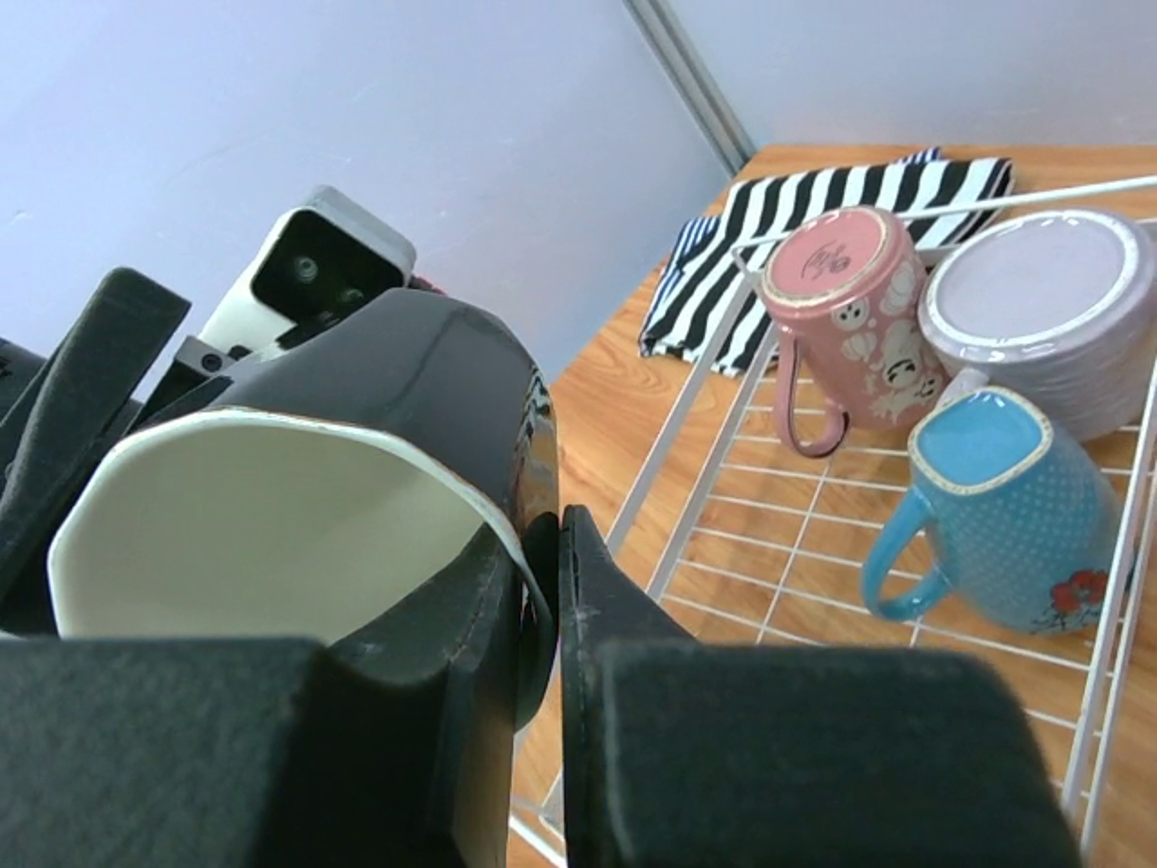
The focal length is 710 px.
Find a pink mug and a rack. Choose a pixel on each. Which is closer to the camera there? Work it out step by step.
Pink mug: at (845, 279), depth ≈ 38.2 cm
Rack: at (772, 534), depth ≈ 51.2 cm
Compare the depths: 38.2 < 51.2
Closer to the camera: pink mug
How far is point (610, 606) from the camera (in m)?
0.090
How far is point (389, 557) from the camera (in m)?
0.150
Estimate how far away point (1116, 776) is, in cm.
31.7
